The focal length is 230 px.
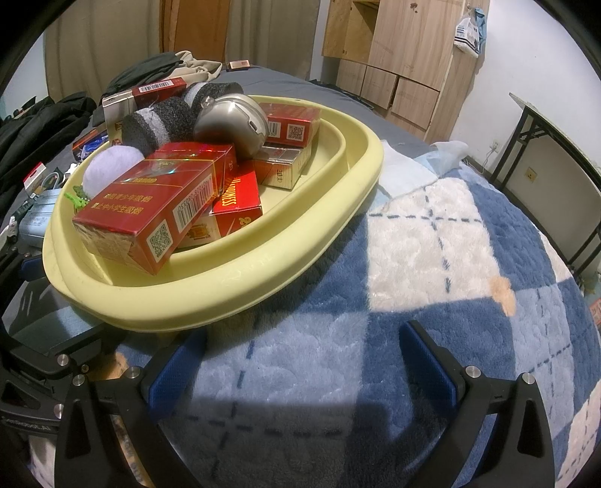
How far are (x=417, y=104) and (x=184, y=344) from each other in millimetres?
1892

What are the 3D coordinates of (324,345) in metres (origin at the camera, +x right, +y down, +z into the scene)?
(0.011, 0.045, 0.109)

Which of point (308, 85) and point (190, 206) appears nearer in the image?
point (190, 206)

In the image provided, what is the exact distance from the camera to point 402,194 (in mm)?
184

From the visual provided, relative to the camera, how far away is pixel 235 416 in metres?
0.086

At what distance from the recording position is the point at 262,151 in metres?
0.175

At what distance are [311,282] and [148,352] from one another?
9.9 centimetres

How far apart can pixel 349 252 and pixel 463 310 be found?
3.27 inches

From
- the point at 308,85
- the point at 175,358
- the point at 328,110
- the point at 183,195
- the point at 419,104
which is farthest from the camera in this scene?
the point at 419,104

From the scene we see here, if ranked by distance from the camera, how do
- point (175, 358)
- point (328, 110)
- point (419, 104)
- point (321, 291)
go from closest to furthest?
1. point (175, 358)
2. point (321, 291)
3. point (328, 110)
4. point (419, 104)

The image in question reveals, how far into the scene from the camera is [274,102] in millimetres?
253

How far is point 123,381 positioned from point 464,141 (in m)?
2.203

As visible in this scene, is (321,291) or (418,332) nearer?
(418,332)

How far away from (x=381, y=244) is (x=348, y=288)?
0.042 m

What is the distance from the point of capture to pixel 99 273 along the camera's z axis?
0.325ft

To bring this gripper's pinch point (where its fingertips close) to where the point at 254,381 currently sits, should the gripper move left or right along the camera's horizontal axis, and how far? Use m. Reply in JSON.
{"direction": "left", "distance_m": 0.023}

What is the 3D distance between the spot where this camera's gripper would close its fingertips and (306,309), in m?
0.011

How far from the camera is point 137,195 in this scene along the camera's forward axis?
0.097m

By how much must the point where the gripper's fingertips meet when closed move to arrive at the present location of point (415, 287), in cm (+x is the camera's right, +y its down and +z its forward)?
(6.7, -1.6, 0.1)

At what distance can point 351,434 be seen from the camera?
8.1 cm

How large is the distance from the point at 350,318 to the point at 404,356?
3.5cm

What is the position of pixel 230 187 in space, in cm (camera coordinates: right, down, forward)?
(-4.6, -4.2, 14.3)

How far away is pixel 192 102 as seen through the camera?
7.08 inches

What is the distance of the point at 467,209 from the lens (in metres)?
0.176

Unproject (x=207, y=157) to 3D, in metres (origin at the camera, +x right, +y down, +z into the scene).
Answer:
(-0.058, -0.058, 0.127)

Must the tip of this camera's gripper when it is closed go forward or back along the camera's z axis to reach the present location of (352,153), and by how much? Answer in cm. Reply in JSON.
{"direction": "forward", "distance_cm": 7.1}

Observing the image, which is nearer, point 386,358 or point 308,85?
point 386,358
